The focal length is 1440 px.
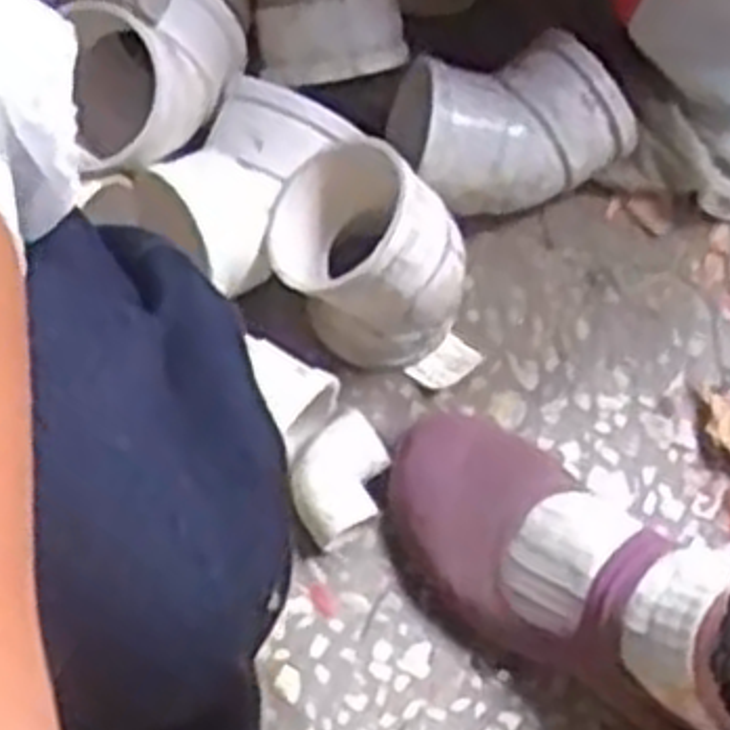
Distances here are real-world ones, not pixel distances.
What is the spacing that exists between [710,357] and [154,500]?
1.943ft

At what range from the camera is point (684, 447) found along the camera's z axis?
0.798 meters

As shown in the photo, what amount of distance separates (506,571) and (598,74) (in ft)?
0.870

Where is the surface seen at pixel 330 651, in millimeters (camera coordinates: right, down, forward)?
(-18, 145, 732)

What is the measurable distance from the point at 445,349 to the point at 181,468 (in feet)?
1.716

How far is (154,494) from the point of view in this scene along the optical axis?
0.906 ft

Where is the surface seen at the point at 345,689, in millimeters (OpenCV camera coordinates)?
(-11, 163, 728)

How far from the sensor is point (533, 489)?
717mm

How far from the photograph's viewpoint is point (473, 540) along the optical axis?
72.2cm

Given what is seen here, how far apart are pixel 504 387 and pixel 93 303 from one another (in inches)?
20.80

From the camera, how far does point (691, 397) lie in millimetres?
811

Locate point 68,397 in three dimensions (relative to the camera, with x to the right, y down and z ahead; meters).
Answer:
(-0.057, 0.006, 0.270)

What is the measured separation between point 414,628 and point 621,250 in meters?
0.249

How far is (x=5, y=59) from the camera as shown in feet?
0.849

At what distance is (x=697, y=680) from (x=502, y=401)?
20.7 cm

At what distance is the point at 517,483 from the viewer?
719 millimetres

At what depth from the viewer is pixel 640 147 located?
32.13 inches

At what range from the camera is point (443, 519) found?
0.728m
